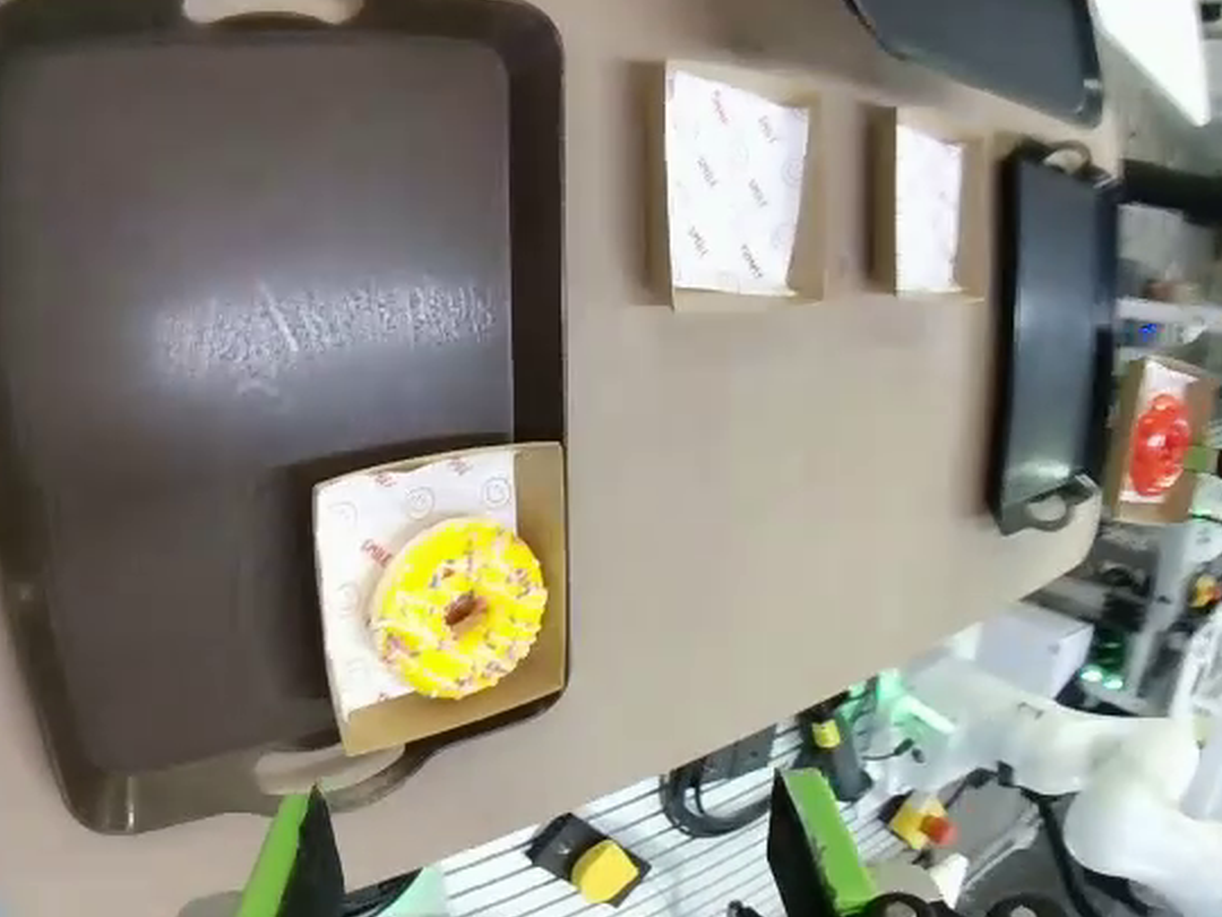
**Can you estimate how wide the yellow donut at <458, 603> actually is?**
The yellow donut at <458, 603> has a width of 9.4 cm.

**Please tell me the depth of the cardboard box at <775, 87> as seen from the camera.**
In this image, the depth of the cardboard box at <775, 87> is roughly 45.8 cm.

